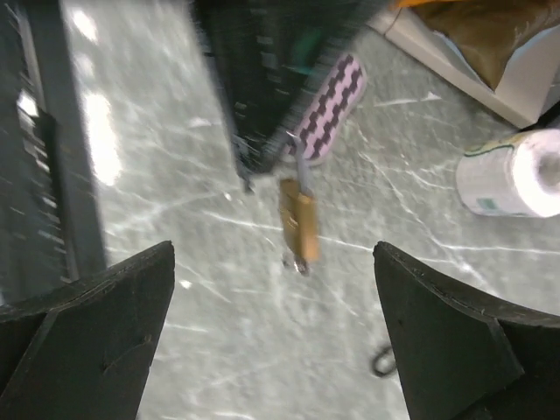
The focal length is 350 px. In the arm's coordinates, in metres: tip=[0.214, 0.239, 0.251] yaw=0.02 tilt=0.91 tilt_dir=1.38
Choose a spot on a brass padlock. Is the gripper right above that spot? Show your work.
Brass padlock: at (298, 212)
Going straight down, the gripper lands at: (227, 226)
Error right in the picture ~ 0.012 m
Error up in the picture ~ 0.017 m
Picture right, in the arm's axes = (cos(yaw), sin(yaw)) = (cos(0.02), sin(0.02)) = (1.000, 0.020)
Picture up, in the arm's axes = (-sin(yaw), cos(yaw)) = (-0.020, 1.000)
Move = error right * picture right + error up * picture up = 0.012 * (1.000, 0.020) + 0.017 * (-0.020, 1.000) = (0.012, 0.017) m
Goal = tip + move = (0.214, 0.239) + (0.012, 0.017) = (0.226, 0.256) m
Distance to move = sqrt(0.012**2 + 0.017**2) = 0.021 m
Lined up (within 0.02 m)? 0.021 >= 0.02, so no
